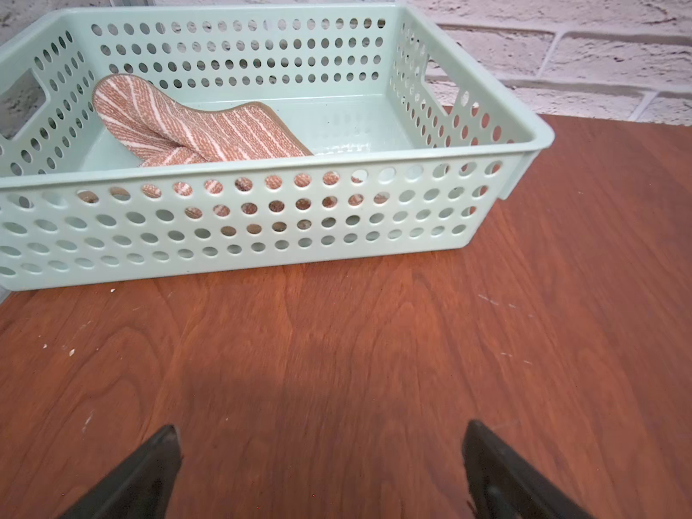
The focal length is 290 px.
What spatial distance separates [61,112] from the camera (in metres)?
0.229

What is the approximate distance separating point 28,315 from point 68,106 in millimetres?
183

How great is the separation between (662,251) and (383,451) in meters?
0.253

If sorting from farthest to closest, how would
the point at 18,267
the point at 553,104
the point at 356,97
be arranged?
the point at 553,104
the point at 356,97
the point at 18,267

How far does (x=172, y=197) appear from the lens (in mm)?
135

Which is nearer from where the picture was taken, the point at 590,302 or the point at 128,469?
the point at 128,469

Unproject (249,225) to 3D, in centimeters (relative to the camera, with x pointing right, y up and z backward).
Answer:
(-5.4, 1.8, -15.9)

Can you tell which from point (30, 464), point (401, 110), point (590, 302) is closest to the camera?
point (30, 464)

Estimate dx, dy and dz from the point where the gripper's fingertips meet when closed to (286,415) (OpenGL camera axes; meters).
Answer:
(-0.023, -0.023, -0.051)

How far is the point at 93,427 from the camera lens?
5.24 inches

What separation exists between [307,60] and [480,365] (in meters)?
0.311

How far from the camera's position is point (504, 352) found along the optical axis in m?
0.175

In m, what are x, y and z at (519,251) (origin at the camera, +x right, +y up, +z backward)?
(0.126, 0.005, -0.223)

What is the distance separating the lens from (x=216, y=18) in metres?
0.268

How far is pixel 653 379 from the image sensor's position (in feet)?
0.568

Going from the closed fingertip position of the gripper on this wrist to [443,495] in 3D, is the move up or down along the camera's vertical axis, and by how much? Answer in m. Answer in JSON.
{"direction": "down", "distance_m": 0.047}

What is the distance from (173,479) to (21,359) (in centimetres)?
14.3

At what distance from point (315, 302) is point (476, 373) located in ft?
0.324

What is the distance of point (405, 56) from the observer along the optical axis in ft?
0.961

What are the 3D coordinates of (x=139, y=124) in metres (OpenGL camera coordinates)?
(-0.177, 0.108, -0.237)

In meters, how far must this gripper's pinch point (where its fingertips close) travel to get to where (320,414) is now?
0.057

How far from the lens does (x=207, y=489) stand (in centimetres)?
12.4

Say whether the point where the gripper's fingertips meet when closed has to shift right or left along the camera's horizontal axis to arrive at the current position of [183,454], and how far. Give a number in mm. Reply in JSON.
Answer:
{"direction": "left", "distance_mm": 70}

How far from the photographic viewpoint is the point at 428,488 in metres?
0.133

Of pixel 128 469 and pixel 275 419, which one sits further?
pixel 275 419

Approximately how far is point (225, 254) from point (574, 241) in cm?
25.3

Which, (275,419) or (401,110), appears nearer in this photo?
(275,419)
